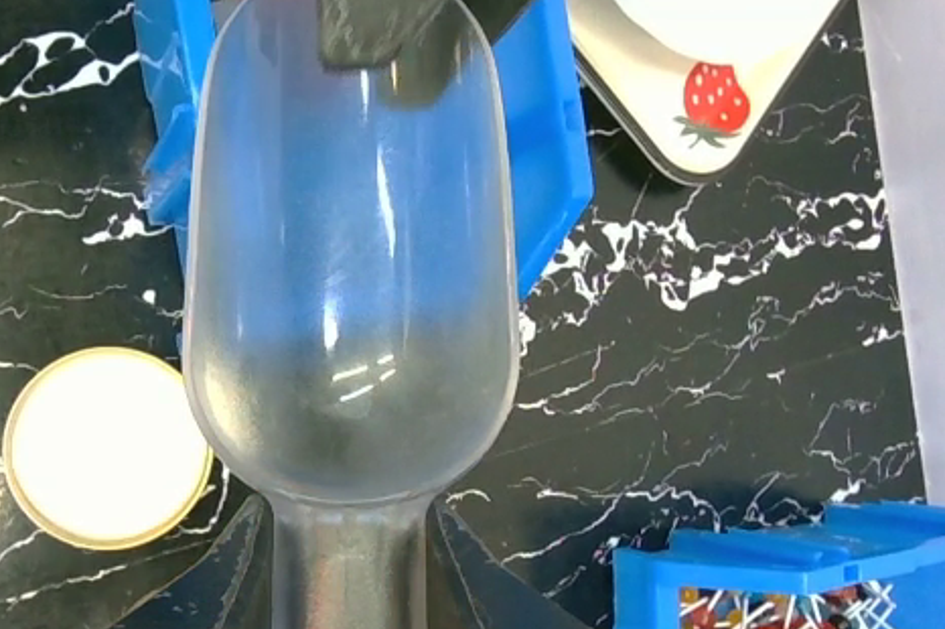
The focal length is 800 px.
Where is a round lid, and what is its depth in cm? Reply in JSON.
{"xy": [106, 455], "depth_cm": 34.2}
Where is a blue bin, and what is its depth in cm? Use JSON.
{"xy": [175, 19], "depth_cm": 24.6}
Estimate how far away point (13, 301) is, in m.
0.330
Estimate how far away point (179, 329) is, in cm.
35.7
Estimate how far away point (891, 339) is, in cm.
54.9
